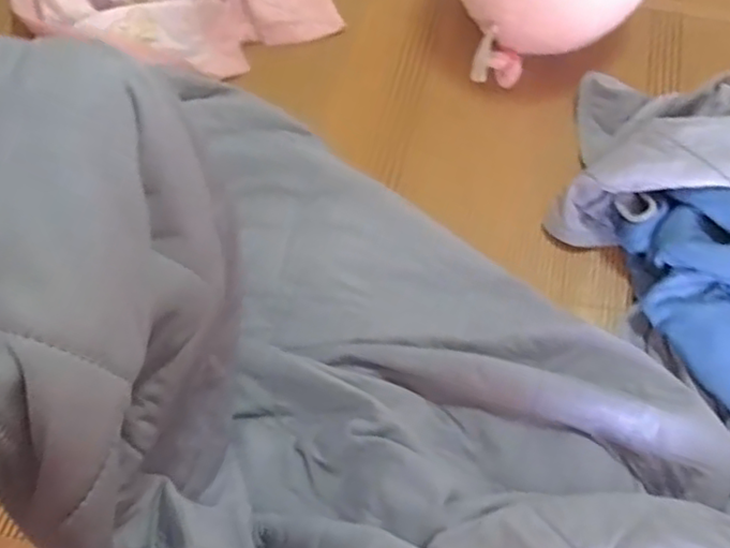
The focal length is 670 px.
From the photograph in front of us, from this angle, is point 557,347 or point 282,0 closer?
point 557,347

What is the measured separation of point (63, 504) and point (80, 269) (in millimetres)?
95

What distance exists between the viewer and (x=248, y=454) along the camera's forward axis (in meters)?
0.611

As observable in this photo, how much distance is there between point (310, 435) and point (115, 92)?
41.4 centimetres

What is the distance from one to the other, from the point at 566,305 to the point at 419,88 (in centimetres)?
34.4

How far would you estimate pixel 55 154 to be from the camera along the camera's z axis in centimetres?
27.4

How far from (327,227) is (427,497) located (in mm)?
317

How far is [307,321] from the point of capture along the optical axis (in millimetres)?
719

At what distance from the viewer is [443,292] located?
739 millimetres

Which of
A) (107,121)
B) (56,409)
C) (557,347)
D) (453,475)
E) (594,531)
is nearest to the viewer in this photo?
(56,409)

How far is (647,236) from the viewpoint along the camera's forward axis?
2.312 ft

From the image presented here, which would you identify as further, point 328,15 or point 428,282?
point 328,15

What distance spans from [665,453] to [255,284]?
1.411ft

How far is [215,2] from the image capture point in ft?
2.788

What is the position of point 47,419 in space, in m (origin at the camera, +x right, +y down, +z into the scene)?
(-0.120, 0.056, 0.257)

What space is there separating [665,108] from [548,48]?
15.9 centimetres

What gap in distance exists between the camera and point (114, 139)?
296 mm

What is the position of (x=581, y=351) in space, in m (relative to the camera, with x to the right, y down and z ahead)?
(0.222, 0.080, 0.671)

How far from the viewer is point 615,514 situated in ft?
1.810

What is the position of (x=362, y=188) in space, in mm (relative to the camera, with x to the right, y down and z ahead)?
(-1, -97, 773)

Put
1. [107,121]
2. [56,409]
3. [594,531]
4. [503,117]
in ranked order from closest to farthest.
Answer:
[56,409] → [107,121] → [594,531] → [503,117]

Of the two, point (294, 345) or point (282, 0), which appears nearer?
point (294, 345)

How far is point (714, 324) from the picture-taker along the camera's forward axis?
64.0cm
